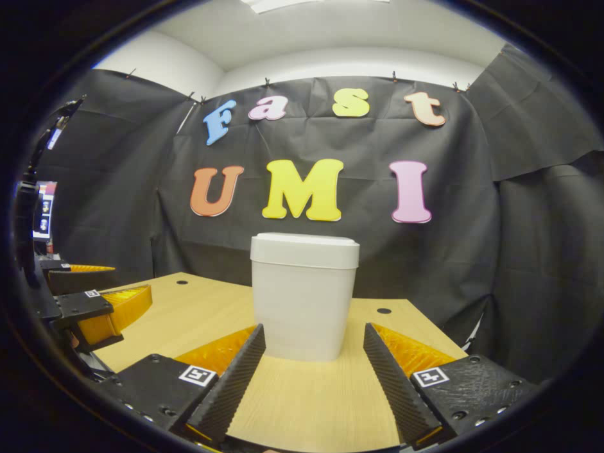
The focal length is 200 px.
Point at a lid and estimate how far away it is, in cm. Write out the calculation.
Pixel: (277, 247)
Opposite edges: (251, 246), (358, 254)
Size in pixels = √((358 − 251)² + (254 − 246)²) = 107 px
Real size ≈ 19.1 cm
Depth = focal length × real size ÷ size in pixels = 200 × 19.1 ÷ 107 = 35.7 cm
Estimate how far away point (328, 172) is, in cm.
85.1
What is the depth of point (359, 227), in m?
0.826
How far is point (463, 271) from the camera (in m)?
0.719
